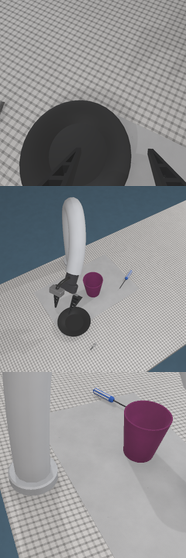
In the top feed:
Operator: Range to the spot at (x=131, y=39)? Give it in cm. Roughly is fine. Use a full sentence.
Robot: The spot at (x=131, y=39) sits 26 centimeters from the camera.
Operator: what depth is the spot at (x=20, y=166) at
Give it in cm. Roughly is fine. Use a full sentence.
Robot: From where the picture was taken, the spot at (x=20, y=166) is about 20 centimeters away.
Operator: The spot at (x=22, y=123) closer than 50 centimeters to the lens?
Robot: yes
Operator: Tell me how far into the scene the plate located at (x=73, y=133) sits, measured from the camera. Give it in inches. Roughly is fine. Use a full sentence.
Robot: The camera is separated from the plate located at (x=73, y=133) by 8 inches.
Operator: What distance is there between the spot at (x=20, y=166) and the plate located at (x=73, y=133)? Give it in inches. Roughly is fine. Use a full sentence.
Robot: Measured point to point, the spot at (x=20, y=166) and the plate located at (x=73, y=133) are 3 inches apart.
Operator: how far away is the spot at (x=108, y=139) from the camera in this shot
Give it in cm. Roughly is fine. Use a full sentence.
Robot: The depth of the spot at (x=108, y=139) is 20 centimeters.
